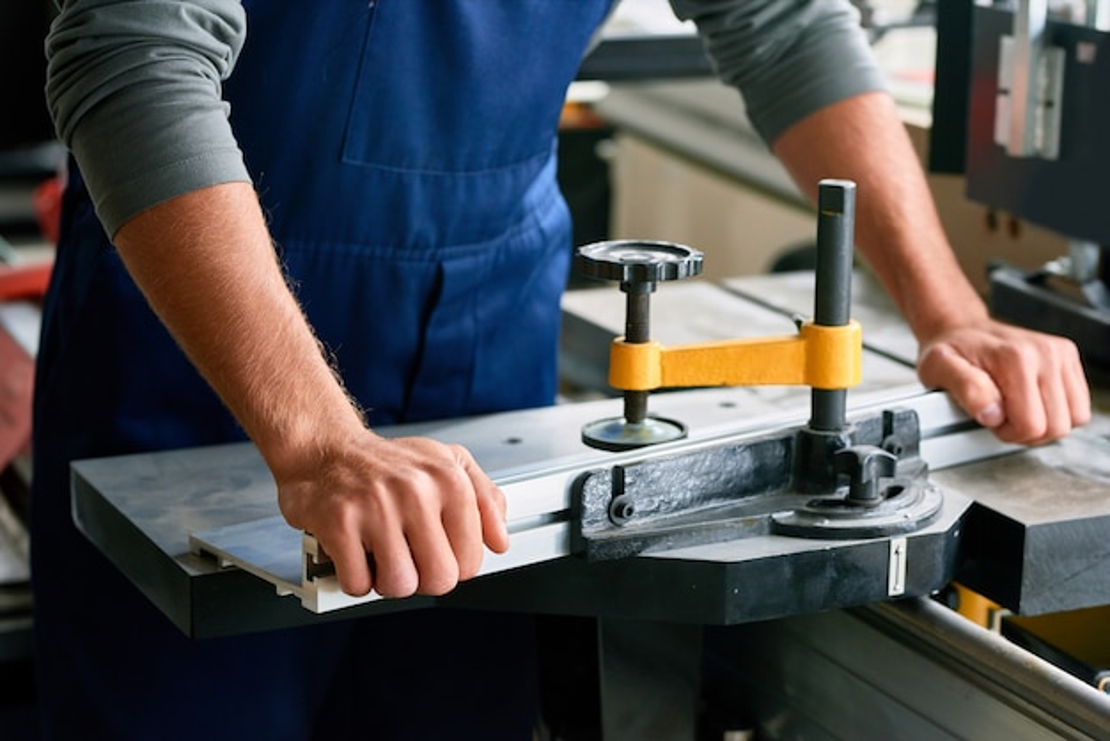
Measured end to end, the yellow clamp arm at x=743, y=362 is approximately 0.14 m.
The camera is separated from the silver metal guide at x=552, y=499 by 1.37 m.
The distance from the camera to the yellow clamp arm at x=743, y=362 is 1.42 m.
